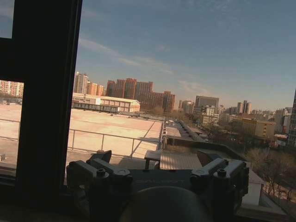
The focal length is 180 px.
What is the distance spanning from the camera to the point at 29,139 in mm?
548

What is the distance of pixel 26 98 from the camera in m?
0.536
